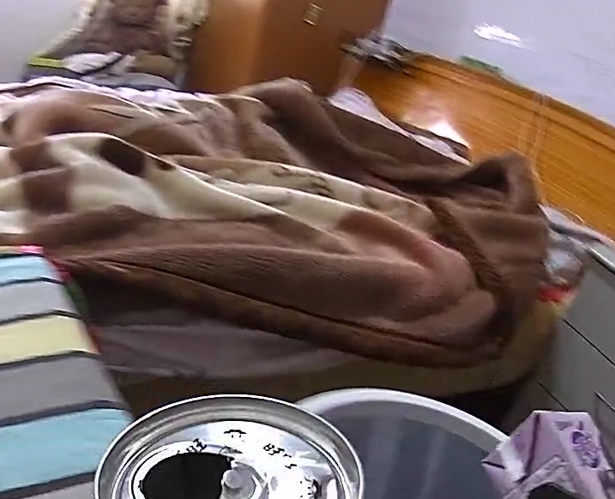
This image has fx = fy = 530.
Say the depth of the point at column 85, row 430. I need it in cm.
25.2 cm
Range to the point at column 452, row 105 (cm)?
170.9 cm
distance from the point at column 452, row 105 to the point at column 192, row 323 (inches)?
56.7 in
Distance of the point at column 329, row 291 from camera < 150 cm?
yes
